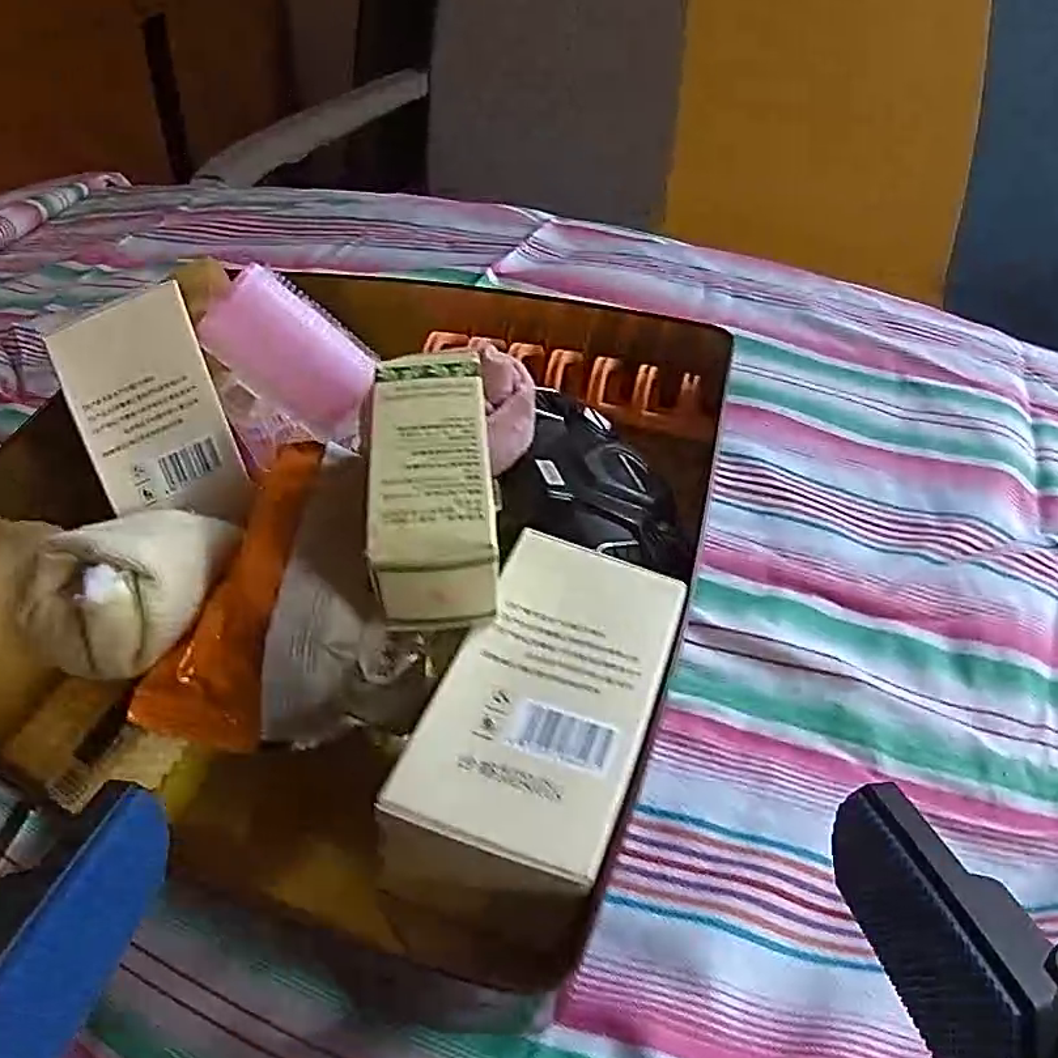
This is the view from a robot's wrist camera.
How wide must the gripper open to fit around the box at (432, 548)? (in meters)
Maybe 0.030 m.
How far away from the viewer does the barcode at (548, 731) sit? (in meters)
It's about 0.184 m away.
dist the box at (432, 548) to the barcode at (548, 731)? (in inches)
2.0 in or so.
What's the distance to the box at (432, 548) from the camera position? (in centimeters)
18.4 cm or so.
